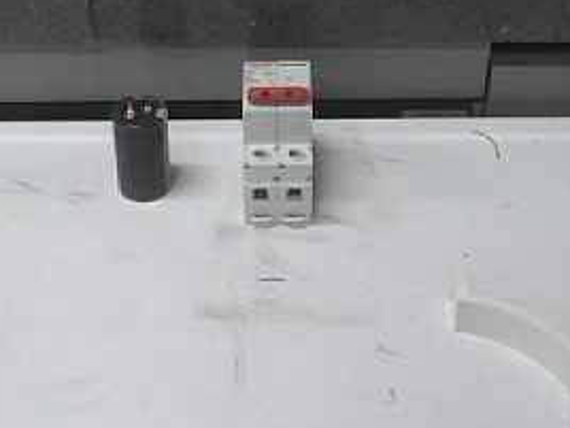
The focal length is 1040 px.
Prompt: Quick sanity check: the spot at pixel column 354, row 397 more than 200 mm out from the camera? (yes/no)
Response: Yes

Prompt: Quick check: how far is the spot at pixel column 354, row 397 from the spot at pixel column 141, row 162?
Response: Looks like 169 mm.

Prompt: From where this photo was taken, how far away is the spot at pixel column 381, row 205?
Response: It's roughly 563 mm from the lens.

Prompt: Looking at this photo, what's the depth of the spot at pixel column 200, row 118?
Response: It's about 630 mm away.

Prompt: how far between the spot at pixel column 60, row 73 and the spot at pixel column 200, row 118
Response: About 88 mm, straight-line.

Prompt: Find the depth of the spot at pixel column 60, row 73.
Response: Around 607 mm.

